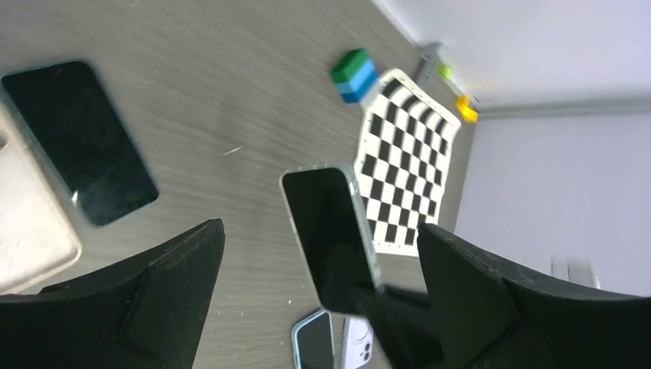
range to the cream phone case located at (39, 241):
28.4 cm
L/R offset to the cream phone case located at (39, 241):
Left: 24.4 cm
